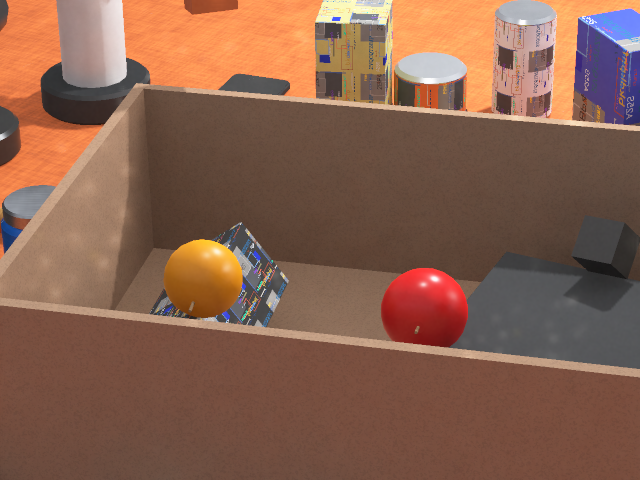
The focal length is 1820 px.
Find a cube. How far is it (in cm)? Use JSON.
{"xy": [606, 247], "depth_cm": 152.7}
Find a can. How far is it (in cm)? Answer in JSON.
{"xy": [523, 59], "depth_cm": 194.4}
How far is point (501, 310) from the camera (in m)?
1.52
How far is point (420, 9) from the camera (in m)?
2.28
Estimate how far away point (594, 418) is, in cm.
126.3
